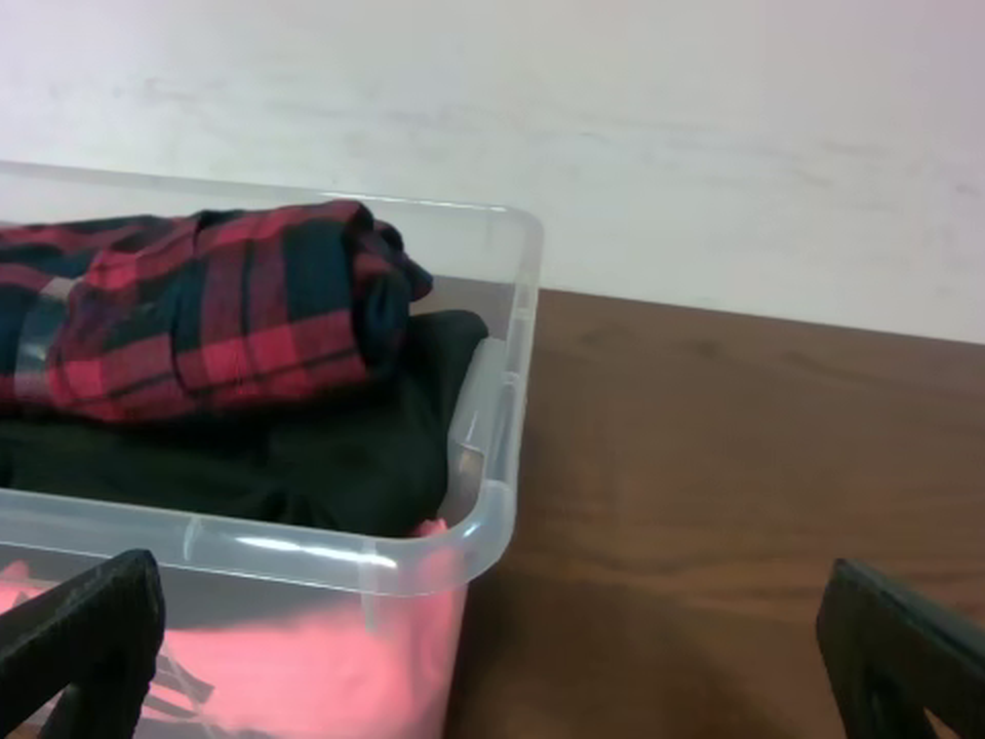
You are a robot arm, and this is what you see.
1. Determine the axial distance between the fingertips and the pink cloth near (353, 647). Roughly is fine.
About 7 cm.
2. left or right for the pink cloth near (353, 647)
Left.
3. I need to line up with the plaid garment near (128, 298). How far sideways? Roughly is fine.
Left 13 cm.
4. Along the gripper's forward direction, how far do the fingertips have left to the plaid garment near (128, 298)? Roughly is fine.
About 15 cm.
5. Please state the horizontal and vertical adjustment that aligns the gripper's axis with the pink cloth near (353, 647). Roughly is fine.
Left 4 cm, down 9 cm.
